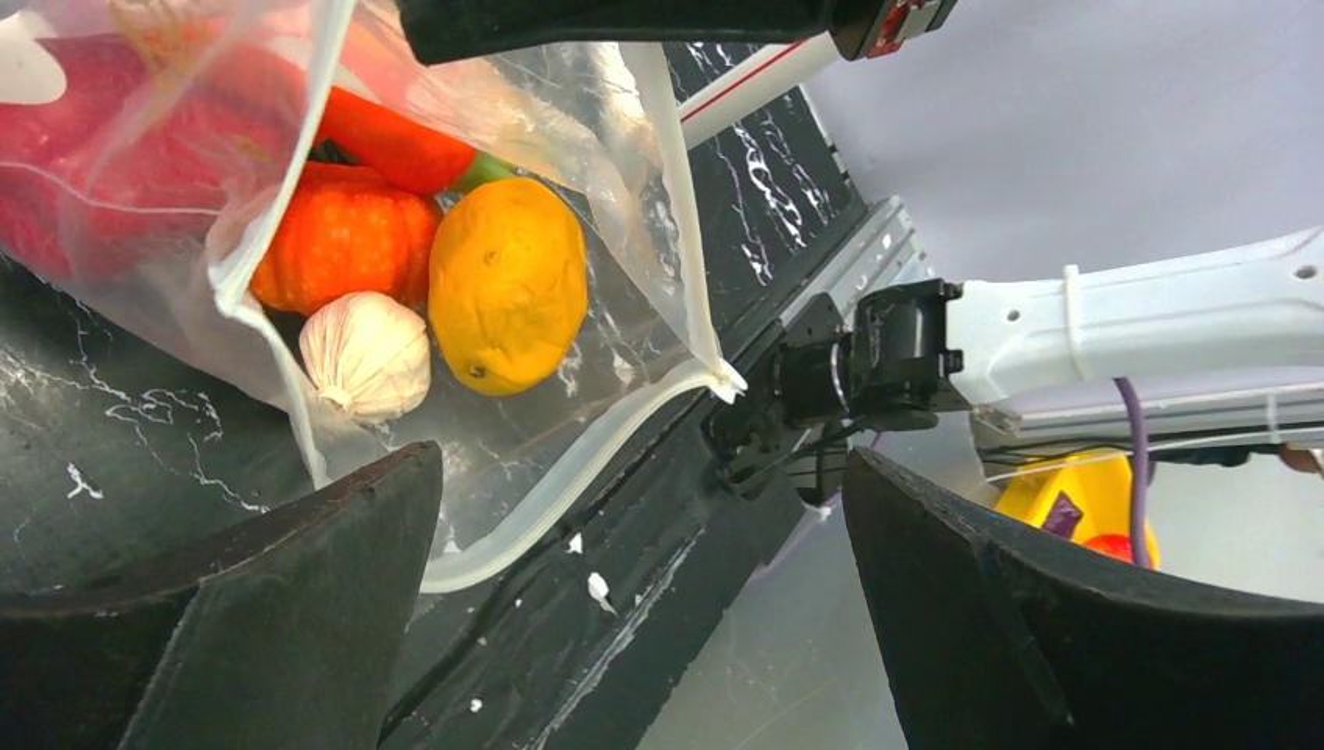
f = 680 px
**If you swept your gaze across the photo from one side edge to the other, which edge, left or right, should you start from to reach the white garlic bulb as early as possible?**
Left

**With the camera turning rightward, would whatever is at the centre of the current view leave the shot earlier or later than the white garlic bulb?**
Later

